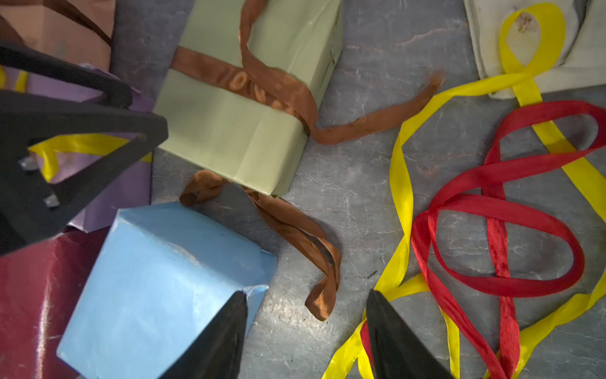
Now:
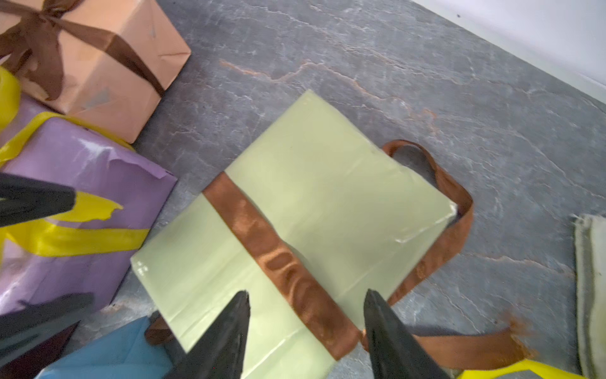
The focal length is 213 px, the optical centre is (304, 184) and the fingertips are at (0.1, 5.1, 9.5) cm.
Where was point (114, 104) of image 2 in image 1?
[74, 53]
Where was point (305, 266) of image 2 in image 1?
[253, 72]
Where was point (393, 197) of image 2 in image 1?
out of view
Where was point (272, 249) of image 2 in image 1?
[234, 76]
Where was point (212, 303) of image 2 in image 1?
[213, 128]
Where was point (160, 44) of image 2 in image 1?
out of view
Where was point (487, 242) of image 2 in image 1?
[400, 31]
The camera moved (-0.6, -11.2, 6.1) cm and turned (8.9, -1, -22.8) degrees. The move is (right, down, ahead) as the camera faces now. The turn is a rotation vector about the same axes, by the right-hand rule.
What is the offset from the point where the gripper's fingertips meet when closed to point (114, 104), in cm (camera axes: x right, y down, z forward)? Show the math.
Same point in image 1: (74, 53)
Lens distortion: small
With the camera's turn undone = (74, 53) rotated by (-8.9, 1, 22.8) degrees = (159, 29)
Shift in y = 29 - 104 = -75 px
Pixels from centre = 29 - 184 = -155 px
Depth = (focal length · move down - pixels from centre · move ahead) / shift = (213 · (-11.2) - (-155) · 6.1) / (-75) = (-2385.6 - (-945.5)) / (-75) = -1440.1 / (-75) = 19.2 cm
Right of the camera ≈ -17.3 cm
Down from the camera ≈ -6.7 cm
Offset = (right, down, depth) - fingertips = (-17.3, -6.7, 19.2) - (0.1, 5.1, 9.5) = (-17.4, -11.8, 9.7) cm
Between the fingers? no
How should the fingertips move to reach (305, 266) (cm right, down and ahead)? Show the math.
Same point in image 1: (253, 72)
Lens distortion: small, but non-square pixels can throw off triangulation
Depth by eye ≈ 13.3 cm
Right of the camera ≈ 0.1 cm
Down from the camera ≈ 4.8 cm
Offset = (right, down, depth) - fingertips = (0.1, 4.8, 13.3) - (0.1, 5.1, 9.5) = (0.0, -0.3, 3.8) cm
Between the fingers? no
